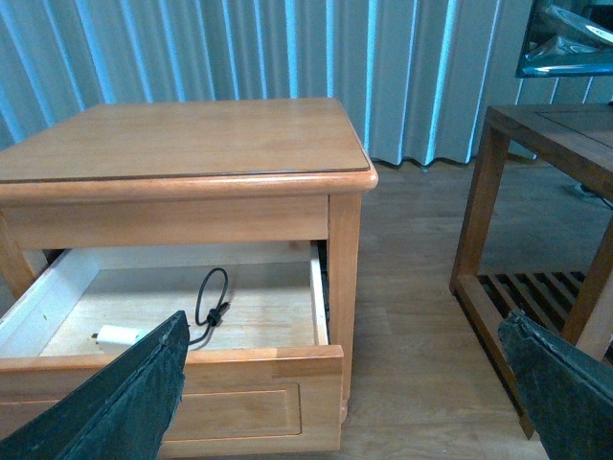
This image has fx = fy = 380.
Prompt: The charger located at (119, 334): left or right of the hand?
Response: left

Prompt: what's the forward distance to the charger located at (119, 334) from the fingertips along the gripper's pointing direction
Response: 24.4 centimetres

